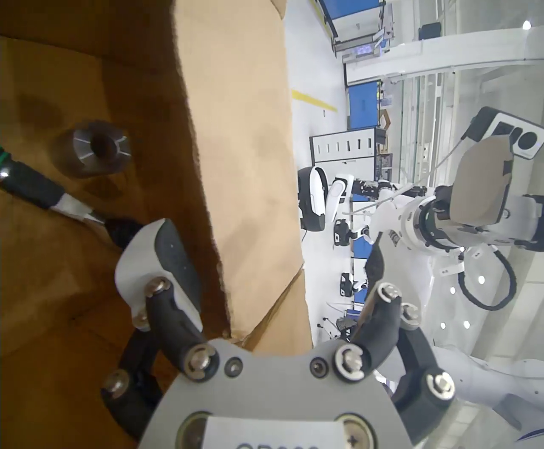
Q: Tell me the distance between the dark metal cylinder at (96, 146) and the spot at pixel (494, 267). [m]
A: 7.52 m
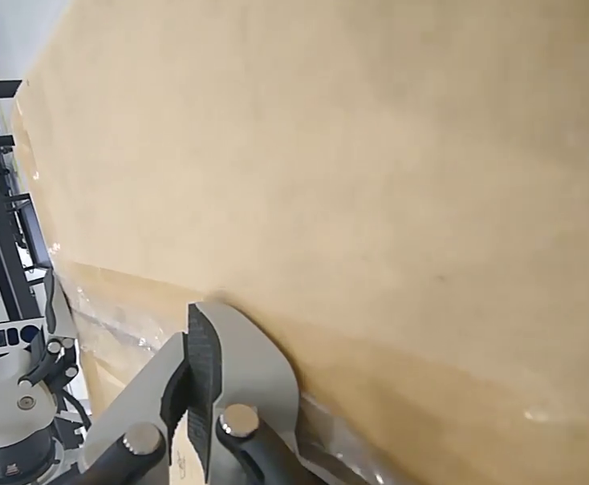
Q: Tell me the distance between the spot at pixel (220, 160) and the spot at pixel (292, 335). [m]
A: 0.05 m
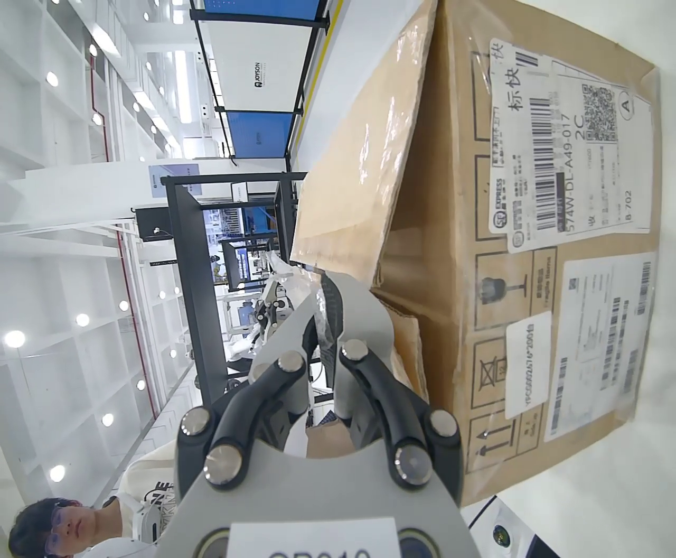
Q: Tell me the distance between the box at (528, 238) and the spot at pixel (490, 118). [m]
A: 0.05 m
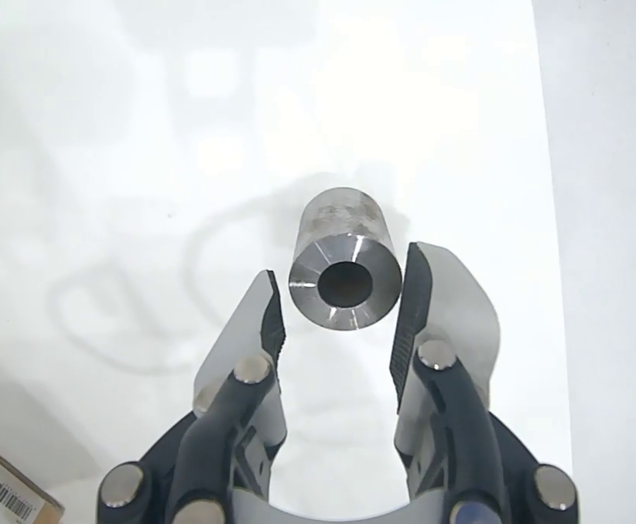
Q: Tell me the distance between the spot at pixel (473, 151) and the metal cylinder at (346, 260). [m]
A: 0.08 m
